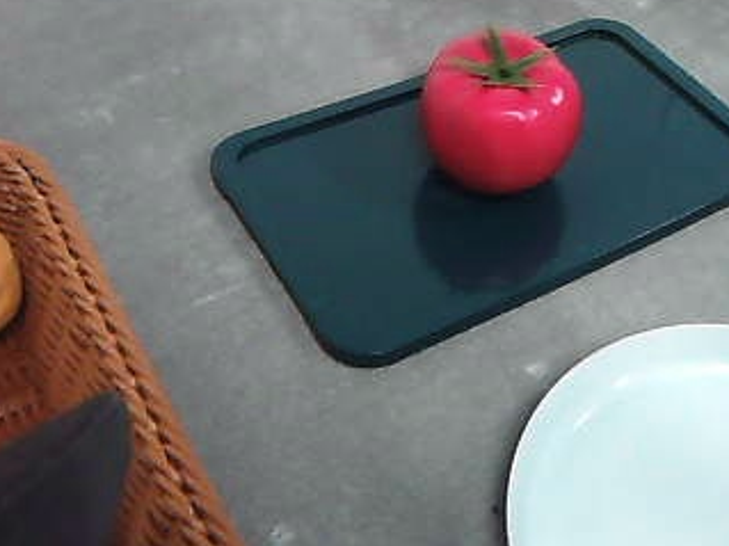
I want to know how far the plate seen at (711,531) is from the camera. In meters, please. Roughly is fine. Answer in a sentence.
In this image, the depth of the plate seen at (711,531) is roughly 0.40 meters.

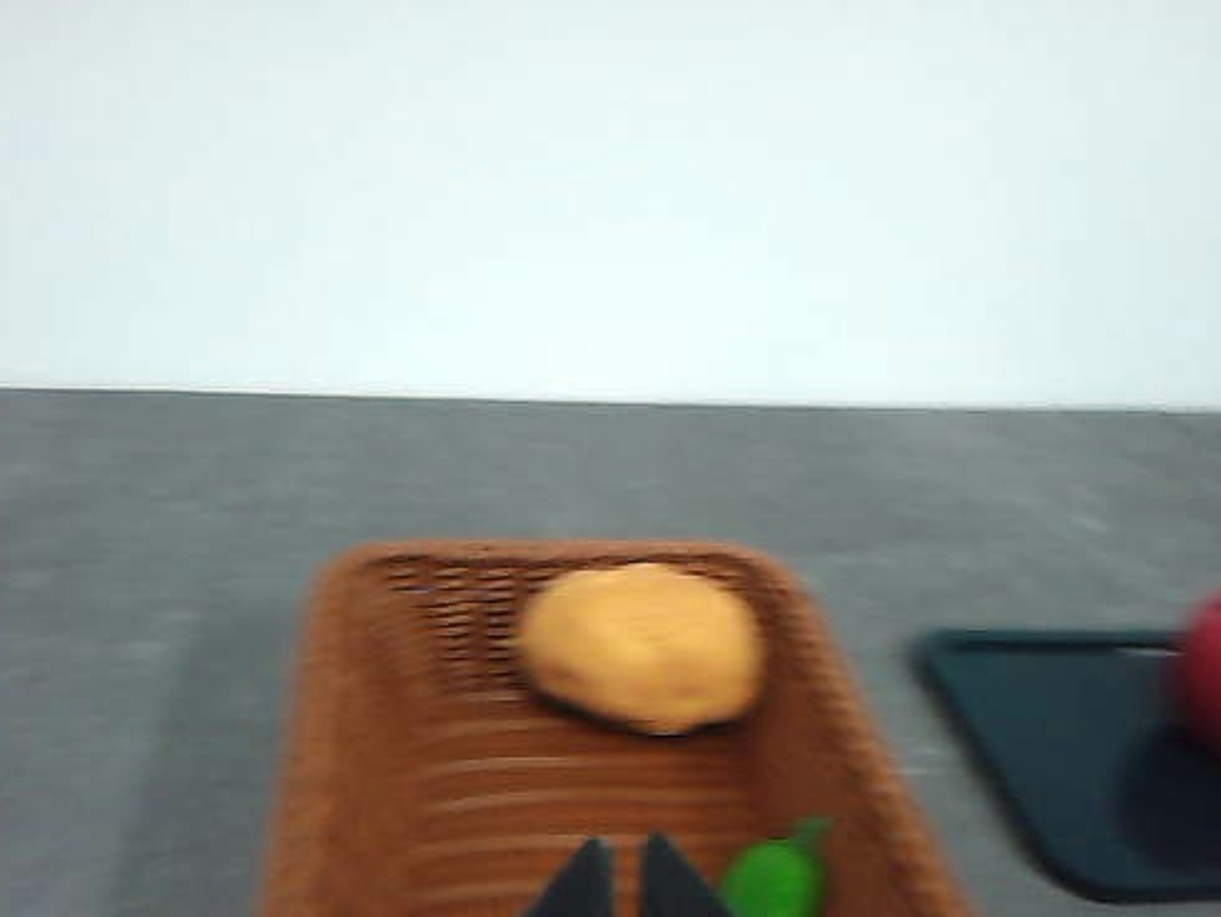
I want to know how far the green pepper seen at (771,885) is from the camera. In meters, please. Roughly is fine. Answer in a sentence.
In this image, the depth of the green pepper seen at (771,885) is roughly 0.35 meters.

